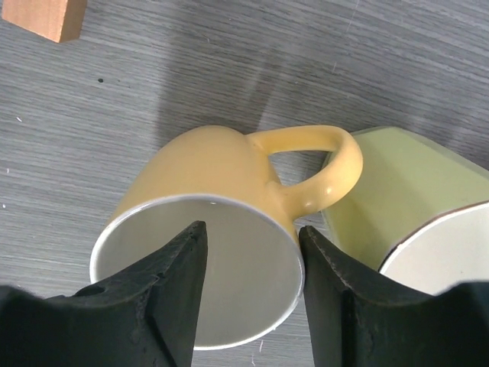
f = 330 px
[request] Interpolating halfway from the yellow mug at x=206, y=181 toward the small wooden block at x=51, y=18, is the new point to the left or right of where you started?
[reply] Left
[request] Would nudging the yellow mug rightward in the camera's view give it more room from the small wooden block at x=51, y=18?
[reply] Yes
